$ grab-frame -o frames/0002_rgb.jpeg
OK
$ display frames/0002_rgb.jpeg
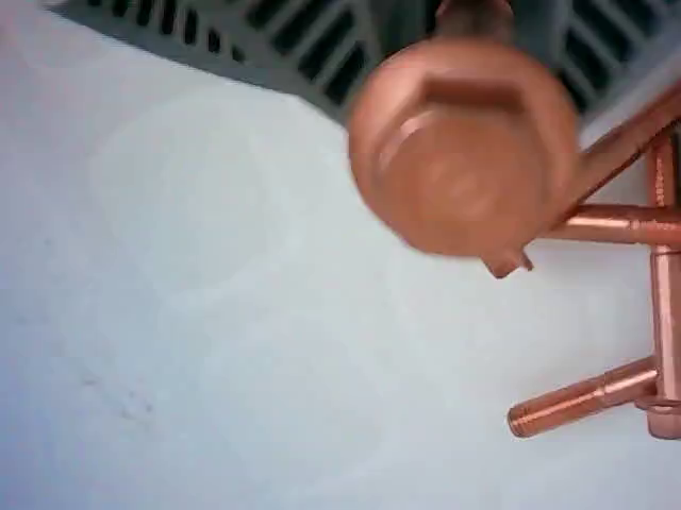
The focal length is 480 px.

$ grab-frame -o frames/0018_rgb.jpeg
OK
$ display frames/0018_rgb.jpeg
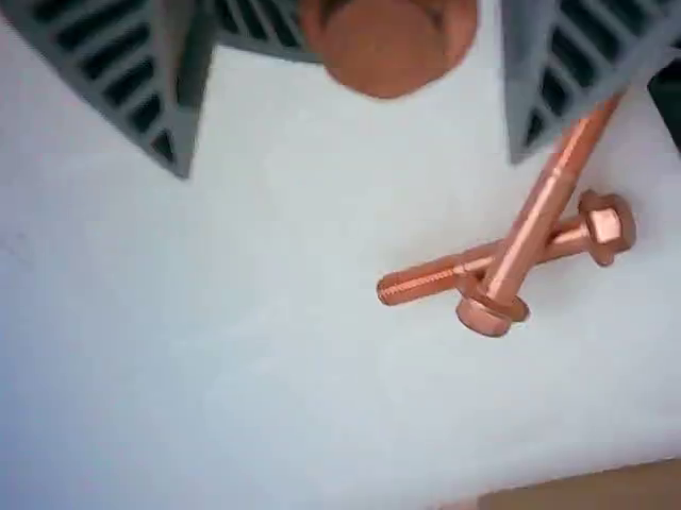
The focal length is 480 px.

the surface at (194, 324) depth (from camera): 22cm
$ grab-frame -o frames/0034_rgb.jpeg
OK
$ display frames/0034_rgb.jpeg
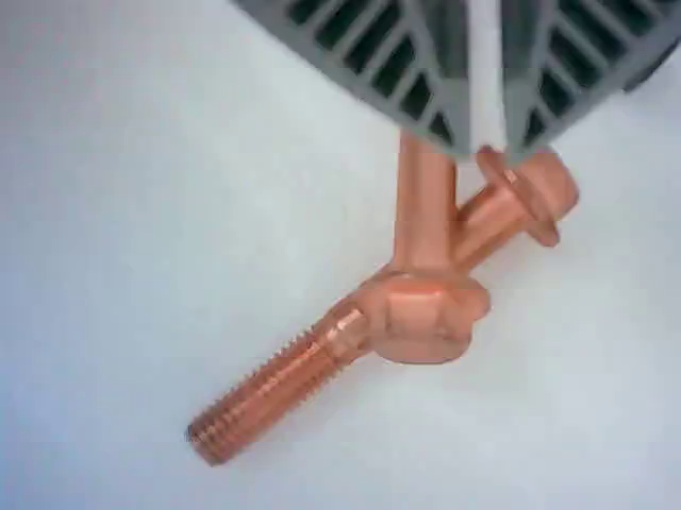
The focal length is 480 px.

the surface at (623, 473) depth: 19cm
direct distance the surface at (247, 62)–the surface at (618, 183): 13cm
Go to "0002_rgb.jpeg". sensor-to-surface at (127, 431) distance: 20cm
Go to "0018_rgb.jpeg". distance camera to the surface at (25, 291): 22cm
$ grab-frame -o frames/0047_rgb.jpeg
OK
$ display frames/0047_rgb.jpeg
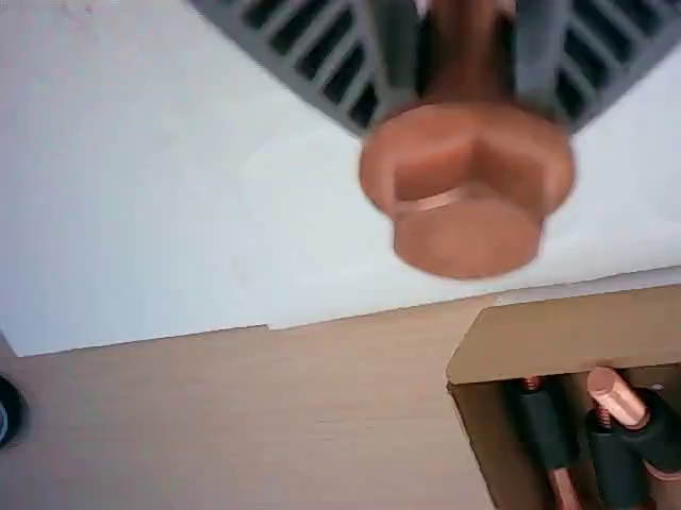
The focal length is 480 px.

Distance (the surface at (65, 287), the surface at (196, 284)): 7cm
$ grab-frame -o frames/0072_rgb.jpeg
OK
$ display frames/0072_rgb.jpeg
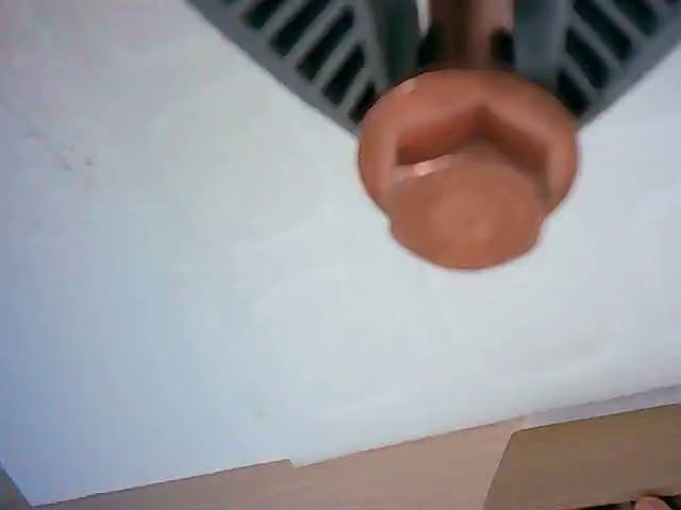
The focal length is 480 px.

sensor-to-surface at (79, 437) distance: 22cm
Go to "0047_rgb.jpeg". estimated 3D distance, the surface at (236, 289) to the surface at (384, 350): 10cm
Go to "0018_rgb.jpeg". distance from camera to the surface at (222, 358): 22cm
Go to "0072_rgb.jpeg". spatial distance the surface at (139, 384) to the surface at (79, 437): 3cm
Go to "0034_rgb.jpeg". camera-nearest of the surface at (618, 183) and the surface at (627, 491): the surface at (618, 183)
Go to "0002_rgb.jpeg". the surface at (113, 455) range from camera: 20cm
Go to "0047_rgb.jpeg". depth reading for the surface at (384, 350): 30cm
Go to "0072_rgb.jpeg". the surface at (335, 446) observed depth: 25cm
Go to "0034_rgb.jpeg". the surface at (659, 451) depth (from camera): 19cm
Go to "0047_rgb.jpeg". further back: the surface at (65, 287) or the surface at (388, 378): the surface at (388, 378)
